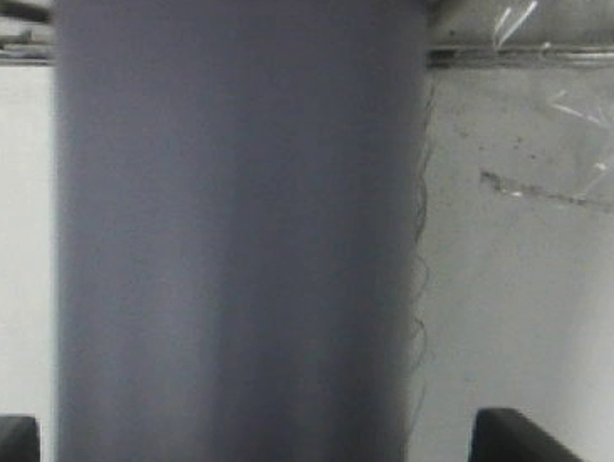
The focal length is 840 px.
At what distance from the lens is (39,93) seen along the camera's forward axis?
6.37 inches

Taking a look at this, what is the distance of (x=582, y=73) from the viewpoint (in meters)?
0.151

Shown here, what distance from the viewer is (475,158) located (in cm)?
15.7

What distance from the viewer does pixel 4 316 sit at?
17.5 cm

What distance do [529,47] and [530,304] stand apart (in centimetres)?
4.8

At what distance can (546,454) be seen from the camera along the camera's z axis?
0.340 feet

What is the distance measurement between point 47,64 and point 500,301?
0.322ft

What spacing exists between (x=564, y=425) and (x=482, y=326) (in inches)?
1.02

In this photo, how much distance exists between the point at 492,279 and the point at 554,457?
0.205 feet

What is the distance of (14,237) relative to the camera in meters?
0.170

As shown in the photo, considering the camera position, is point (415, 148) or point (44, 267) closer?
point (415, 148)

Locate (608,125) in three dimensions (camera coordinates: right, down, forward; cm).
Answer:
(5.3, -1.8, 15.3)

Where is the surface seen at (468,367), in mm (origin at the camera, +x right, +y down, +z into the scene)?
(32, 27, 167)

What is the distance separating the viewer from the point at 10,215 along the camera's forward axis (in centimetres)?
16.9

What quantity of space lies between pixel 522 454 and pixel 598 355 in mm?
68

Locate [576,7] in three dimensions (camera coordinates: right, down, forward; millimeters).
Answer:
(45, -38, 148)

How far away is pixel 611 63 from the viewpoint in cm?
15.0

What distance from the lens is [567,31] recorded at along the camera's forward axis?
14.9 cm

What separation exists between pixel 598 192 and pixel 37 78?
0.351 ft
